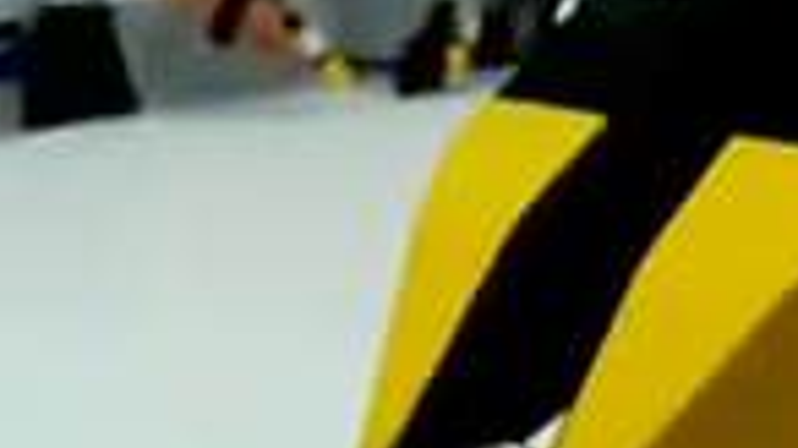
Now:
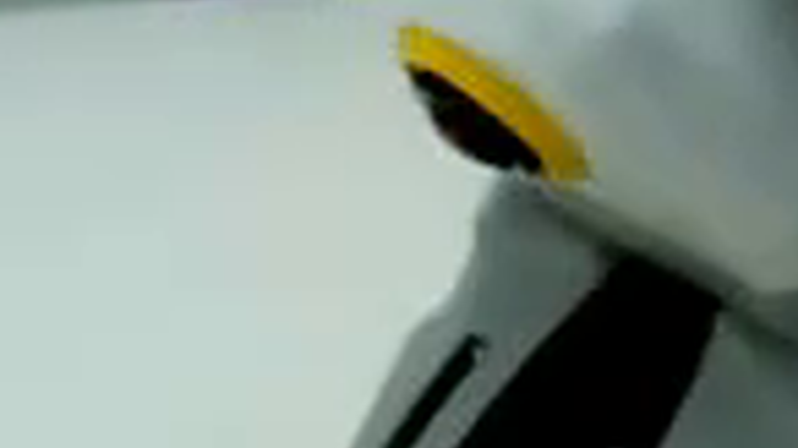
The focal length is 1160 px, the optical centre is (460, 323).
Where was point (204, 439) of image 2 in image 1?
out of view
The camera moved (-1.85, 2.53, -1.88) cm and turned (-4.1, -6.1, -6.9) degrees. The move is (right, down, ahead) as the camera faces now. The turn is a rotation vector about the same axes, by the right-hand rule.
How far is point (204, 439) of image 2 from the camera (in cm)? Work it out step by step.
Match in image 1: out of view, so can't triangulate
Depth by eye ≈ 35.5 cm
